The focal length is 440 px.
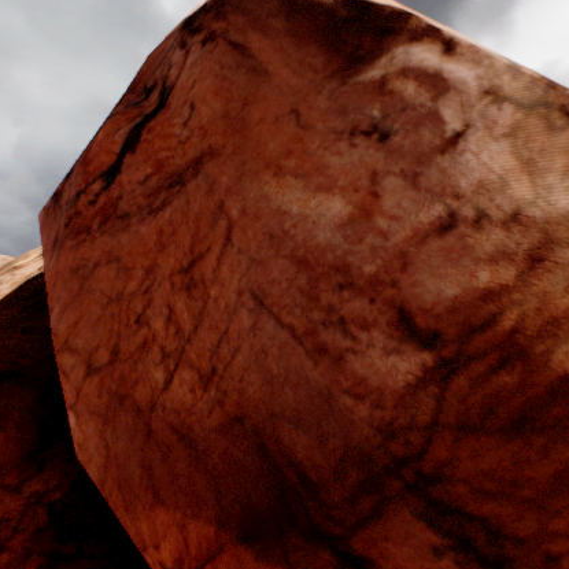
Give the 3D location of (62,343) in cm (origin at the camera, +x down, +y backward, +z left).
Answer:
(94, -708, 364)

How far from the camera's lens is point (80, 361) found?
688cm

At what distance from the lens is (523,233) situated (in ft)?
13.0

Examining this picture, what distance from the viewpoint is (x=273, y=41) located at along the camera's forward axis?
5.70 meters

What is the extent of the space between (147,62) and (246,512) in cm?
753

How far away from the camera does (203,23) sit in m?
6.56

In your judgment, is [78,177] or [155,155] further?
[78,177]

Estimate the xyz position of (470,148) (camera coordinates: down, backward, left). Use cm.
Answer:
(-134, -429, -181)

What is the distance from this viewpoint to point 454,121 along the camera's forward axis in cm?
440

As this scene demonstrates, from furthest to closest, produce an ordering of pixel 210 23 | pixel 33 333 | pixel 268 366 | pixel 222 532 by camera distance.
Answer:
pixel 33 333
pixel 210 23
pixel 222 532
pixel 268 366

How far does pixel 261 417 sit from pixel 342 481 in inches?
41.8

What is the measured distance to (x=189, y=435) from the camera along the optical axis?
550 centimetres

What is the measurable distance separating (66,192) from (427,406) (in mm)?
7367

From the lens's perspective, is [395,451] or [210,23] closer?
[395,451]

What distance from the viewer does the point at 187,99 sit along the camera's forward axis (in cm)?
649

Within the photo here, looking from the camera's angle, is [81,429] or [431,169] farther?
[81,429]

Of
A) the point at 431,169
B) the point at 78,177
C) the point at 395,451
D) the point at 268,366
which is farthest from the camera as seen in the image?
the point at 78,177

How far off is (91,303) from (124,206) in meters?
1.63

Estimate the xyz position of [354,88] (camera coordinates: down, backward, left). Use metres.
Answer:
(-2.29, -4.97, -0.80)

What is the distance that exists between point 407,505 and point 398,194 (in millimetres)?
2826

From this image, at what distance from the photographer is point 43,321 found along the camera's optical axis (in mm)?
9337

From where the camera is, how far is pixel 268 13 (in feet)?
19.0

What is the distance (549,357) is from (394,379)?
1252 mm
